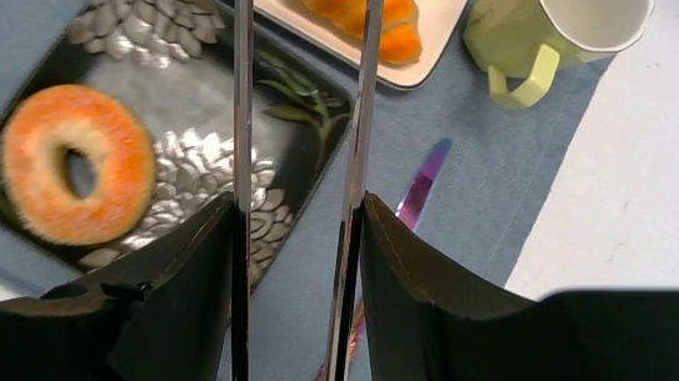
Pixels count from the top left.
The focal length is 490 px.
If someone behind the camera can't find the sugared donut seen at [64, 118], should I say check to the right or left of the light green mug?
Left

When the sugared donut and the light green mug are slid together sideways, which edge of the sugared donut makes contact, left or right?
Right

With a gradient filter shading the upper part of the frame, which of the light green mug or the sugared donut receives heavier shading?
The light green mug

